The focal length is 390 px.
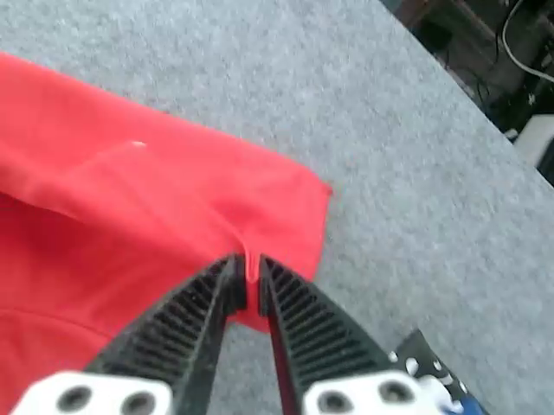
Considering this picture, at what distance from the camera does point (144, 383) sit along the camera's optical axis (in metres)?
0.07

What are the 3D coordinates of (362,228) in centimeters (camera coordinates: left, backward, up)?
(-6.7, -29.2, -2.0)

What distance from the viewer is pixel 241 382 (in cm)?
25.9

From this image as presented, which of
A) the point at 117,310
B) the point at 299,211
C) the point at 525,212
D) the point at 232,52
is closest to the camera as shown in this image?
the point at 117,310

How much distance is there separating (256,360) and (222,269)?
161 mm

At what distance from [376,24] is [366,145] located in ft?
0.33

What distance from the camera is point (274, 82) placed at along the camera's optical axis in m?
0.29

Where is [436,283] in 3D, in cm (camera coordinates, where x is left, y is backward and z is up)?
(-12.5, -30.0, -6.2)

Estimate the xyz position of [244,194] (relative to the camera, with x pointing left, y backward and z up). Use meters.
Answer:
(0.017, -0.243, 0.005)

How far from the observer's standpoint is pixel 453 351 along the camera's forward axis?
11.67 inches

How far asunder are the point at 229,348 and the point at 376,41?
0.26 meters

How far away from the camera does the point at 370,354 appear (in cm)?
8.7

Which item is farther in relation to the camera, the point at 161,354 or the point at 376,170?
the point at 376,170

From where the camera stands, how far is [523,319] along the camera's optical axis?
0.31m

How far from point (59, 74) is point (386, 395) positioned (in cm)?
24.3

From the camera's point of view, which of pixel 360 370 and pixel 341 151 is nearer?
pixel 360 370

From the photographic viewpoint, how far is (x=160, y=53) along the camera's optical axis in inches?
11.00

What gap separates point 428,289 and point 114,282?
222 millimetres

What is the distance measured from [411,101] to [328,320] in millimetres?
263

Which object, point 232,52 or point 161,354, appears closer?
point 161,354

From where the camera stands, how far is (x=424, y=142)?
0.31m

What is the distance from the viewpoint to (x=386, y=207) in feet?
0.98

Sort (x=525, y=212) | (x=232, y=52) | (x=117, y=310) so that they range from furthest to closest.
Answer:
1. (x=525, y=212)
2. (x=232, y=52)
3. (x=117, y=310)
